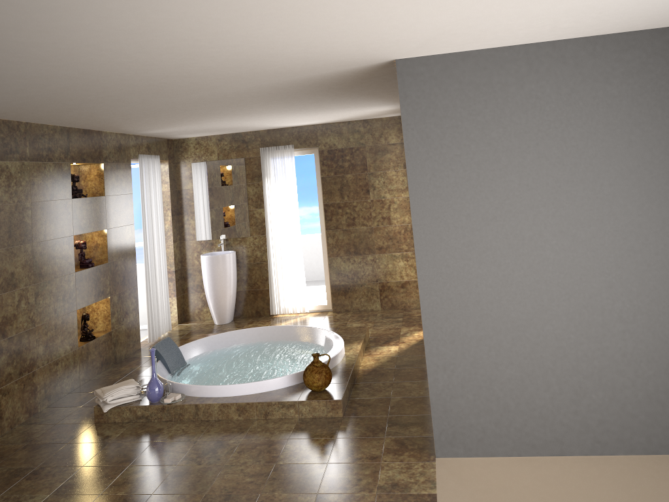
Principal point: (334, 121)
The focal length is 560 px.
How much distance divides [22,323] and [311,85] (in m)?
3.16

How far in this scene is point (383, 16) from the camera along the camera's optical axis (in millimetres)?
2666

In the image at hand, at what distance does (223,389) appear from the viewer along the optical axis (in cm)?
447

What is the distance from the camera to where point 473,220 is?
355cm

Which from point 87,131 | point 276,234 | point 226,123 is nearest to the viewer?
point 87,131

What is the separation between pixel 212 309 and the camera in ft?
24.0

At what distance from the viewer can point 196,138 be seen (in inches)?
312

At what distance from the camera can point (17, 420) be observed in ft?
15.0

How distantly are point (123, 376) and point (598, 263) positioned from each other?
459 centimetres

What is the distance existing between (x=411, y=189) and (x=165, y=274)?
472 cm

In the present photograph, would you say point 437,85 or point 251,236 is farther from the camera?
point 251,236

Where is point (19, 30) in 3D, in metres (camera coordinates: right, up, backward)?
(-1.33, 0.38, -2.39)

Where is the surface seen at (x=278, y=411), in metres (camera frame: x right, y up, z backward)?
(-0.42, -2.19, -4.26)

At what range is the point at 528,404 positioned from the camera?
3.41 meters

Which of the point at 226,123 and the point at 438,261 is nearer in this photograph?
the point at 438,261

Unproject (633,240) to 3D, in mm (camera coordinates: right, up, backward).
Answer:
(1800, -721, -3400)

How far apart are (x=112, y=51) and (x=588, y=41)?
281cm

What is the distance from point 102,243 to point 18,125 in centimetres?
176

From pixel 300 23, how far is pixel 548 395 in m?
2.66

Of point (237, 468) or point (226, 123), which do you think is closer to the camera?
point (237, 468)

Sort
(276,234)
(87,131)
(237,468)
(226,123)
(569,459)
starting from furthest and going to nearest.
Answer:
(276,234) → (226,123) → (87,131) → (237,468) → (569,459)

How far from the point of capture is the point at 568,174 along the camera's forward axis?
11.5ft

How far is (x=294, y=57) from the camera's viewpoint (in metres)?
3.38
